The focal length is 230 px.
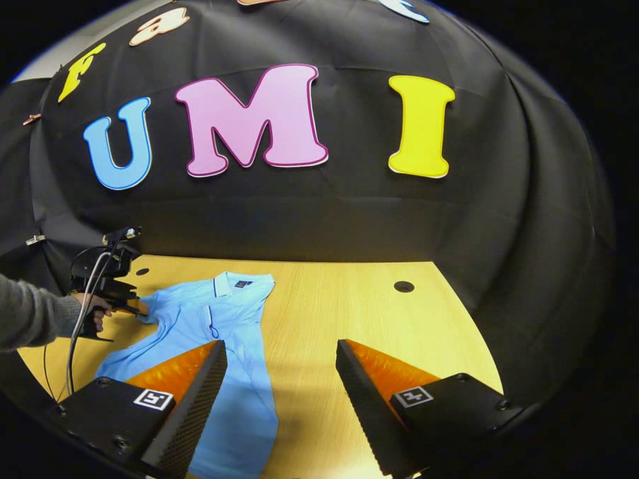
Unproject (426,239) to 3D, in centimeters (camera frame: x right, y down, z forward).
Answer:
(30.9, -0.2, 59.9)

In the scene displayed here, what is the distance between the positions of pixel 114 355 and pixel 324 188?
2.070 ft

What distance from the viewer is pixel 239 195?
547mm

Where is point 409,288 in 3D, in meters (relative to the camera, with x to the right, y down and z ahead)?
(0.217, 0.127, 0.500)

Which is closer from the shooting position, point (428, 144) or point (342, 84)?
point (342, 84)

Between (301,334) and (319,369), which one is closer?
(319,369)

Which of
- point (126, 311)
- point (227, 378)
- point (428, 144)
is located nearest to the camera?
point (227, 378)

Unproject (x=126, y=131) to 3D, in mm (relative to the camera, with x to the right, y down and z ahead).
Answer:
(-521, -363, 392)

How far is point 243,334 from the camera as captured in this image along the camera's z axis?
0.359 metres

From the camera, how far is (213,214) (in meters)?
0.579

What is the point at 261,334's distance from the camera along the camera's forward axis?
373 millimetres

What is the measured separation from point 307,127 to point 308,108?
51mm

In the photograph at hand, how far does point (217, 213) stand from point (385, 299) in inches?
19.57

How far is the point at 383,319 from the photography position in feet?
1.320

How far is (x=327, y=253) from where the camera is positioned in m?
0.651

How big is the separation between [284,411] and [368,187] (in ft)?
1.754

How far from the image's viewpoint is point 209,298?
19.52 inches

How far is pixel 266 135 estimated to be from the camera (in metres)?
0.460

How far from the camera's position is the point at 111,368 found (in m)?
0.208

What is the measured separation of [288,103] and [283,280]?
1.601 feet

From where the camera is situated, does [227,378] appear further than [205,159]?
No

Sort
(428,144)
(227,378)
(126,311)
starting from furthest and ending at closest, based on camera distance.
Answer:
(428,144) > (126,311) > (227,378)

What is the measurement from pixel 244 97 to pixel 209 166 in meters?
0.215
